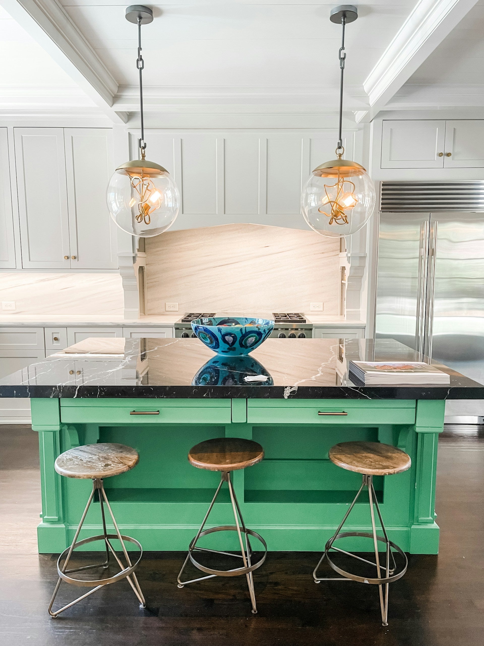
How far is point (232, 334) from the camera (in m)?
2.137
